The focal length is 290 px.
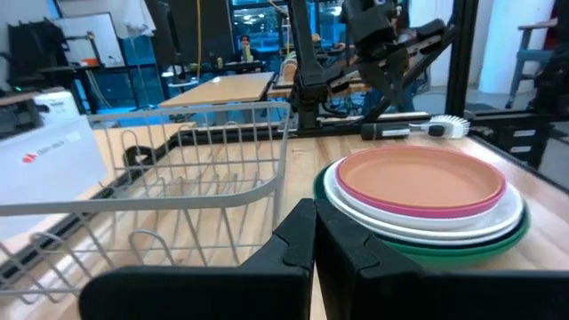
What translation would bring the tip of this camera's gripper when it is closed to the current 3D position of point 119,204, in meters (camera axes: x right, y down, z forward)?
(-0.129, 0.010, 0.093)

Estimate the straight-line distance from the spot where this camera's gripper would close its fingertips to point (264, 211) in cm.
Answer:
29.7

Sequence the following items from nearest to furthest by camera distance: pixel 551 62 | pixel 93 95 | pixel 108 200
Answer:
pixel 108 200
pixel 551 62
pixel 93 95

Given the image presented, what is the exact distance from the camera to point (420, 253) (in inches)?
10.48

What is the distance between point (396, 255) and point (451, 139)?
0.681 m

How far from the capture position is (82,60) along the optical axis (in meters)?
3.526

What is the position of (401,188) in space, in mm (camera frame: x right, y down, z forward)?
(145, 31, 365)

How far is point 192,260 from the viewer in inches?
12.77

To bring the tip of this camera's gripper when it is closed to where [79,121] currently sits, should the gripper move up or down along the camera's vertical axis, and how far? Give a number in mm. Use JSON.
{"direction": "up", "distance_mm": 82}

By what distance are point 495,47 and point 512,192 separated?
158.16 inches

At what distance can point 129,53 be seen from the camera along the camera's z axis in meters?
3.567

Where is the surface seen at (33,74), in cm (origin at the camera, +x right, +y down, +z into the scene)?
(-294.3, -103.2, 330.0)

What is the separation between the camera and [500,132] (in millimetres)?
735

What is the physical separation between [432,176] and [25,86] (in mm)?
4387

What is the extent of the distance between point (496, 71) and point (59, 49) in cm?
527.7

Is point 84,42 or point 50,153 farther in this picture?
point 84,42

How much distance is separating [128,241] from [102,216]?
10.3 centimetres

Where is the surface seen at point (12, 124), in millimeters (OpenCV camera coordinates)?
(-2630, -375, 2722)

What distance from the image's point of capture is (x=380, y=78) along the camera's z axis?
43.2 centimetres

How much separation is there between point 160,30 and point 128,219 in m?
3.726

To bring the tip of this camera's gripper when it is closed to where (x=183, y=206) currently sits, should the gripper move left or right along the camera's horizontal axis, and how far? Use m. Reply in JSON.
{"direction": "left", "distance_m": 0.084}

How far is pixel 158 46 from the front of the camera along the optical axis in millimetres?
3544

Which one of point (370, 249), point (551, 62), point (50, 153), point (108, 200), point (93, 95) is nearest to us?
point (370, 249)

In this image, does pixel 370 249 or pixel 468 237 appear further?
pixel 468 237

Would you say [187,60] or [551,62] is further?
[187,60]

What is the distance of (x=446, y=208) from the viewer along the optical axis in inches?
10.62

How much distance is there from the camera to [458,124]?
2.111 ft
